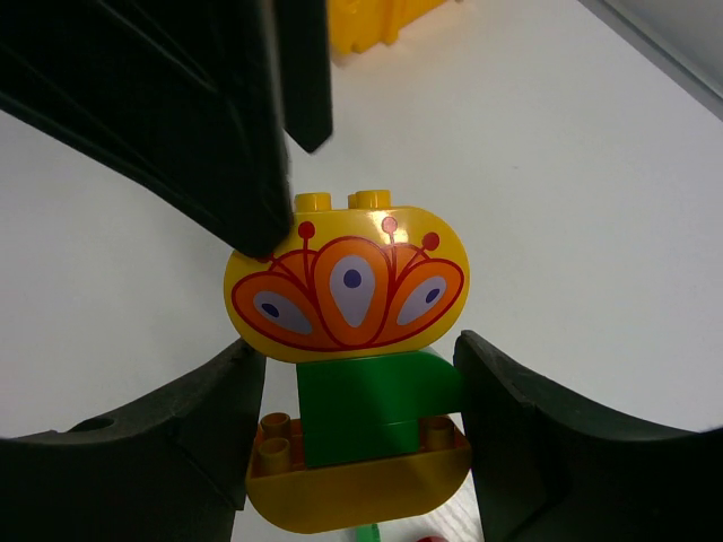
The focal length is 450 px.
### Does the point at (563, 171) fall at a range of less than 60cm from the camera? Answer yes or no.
Yes

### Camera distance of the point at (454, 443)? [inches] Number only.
4.9

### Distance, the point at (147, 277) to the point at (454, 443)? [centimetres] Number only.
28.0

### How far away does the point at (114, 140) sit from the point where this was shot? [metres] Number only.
0.078

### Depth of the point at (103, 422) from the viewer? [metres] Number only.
0.076

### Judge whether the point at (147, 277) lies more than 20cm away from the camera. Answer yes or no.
Yes

